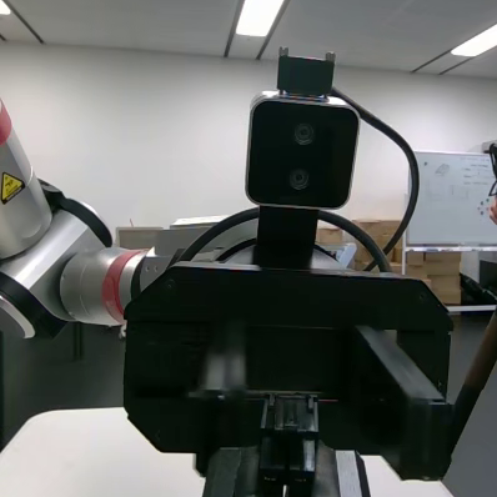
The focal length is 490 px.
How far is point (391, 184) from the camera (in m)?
5.699
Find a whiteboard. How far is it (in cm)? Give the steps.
Position in the image: (455, 197)
Edges: (461, 244), (462, 152)
Apparent size = √((462 − 461)² + (244 − 152)²) = 92 px
Actual size ≈ 94.4 cm
Distance = focal length × actual size / apparent size = 490 × 94.4 / 92 = 502.8 cm
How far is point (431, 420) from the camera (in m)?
0.111
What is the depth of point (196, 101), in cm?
544.9
